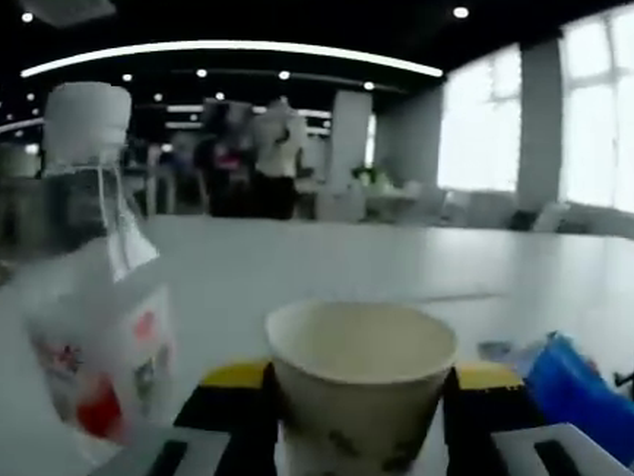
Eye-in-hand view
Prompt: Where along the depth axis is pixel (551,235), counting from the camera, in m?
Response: Roughly 1.044 m

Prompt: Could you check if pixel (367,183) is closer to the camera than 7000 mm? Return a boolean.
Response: True

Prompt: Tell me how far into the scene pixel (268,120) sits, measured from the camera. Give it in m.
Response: Roughly 2.461 m

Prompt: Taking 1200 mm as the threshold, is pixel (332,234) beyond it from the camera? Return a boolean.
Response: False

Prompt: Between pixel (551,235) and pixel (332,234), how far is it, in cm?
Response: Roughly 97.8 cm

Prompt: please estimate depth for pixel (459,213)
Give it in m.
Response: Roughly 2.514 m

